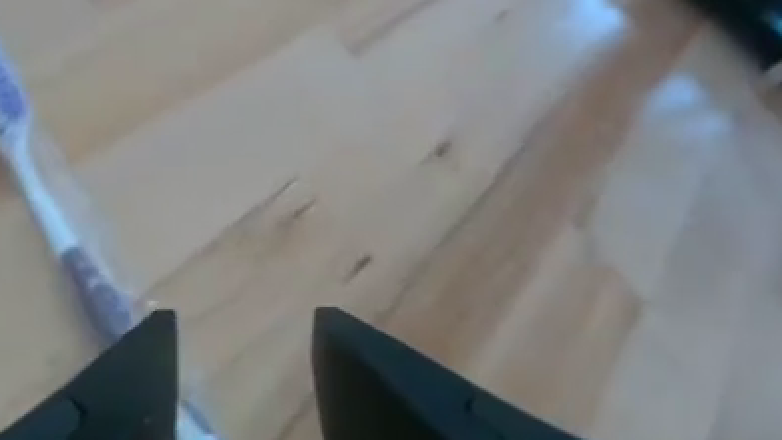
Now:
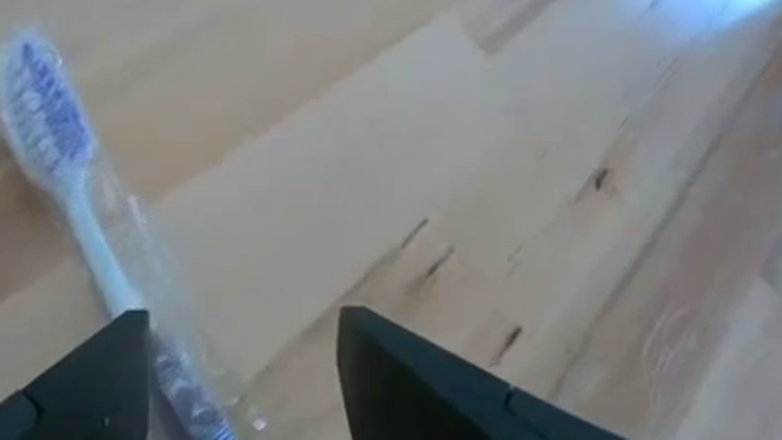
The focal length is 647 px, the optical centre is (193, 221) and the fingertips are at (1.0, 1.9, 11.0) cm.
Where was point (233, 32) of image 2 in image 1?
[145, 38]
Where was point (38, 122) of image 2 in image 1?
out of view
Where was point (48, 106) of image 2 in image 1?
out of view
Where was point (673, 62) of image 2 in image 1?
[512, 62]
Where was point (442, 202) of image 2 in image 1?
[310, 164]
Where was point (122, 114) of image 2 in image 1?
[55, 95]
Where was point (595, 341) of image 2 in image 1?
[430, 269]
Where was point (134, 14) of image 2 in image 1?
[65, 24]
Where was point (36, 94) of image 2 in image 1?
out of view
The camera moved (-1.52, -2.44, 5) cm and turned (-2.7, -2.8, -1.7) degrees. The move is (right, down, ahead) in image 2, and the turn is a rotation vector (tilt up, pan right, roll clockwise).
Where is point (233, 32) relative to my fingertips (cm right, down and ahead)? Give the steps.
In image 1: (145, 38)
Lens distortion: small
Corrected for the turn = (145, 38) rotated by (2.7, 2.8, 1.7) degrees = (182, 4)
Shift in x = 182 - 233 = -51 px
Pixels from centre = 182 - 193 = -11 px
Depth = (focal length * move right - pixels from centre * move ahead) / shift = (647 * (-1.52) - (-11) * 5) / (-51) = (-983.44 - (-55)) / (-51) = -928.44 / (-51) = 18.2 cm
Right of the camera = (x - centre x) * depth / focal length = (233 - 193) * 18.2 / 647 = 1.1 cm
Down from the camera = (y - centre y) * depth / focal length = (32 - 221) * 18.2 / 647 = -5.3 cm
Offset = (right, down, depth) - fingertips = (1.1, -5.3, 18.2) - (1.0, 1.9, 11.0) = (0.1, -7.2, 7.2) cm
Is that point where the fingertips would close? no
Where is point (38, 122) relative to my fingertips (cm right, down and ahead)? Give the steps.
In image 1: out of view, so can't triangulate
Estimated depth: about 13.9 cm
Right of the camera = (x - centre x) * depth / focal length = (38 - 193) * 13.9 / 647 = -3.3 cm
Down from the camera = (y - centre y) * depth / focal length = (122 - 221) * 13.9 / 647 = -2.1 cm
Offset = (right, down, depth) - fingertips = (-3.3, -2.1, 13.9) - (1.0, 1.9, 11.0) = (-4.3, -4.0, 2.9) cm
Is that point where the fingertips would close? no
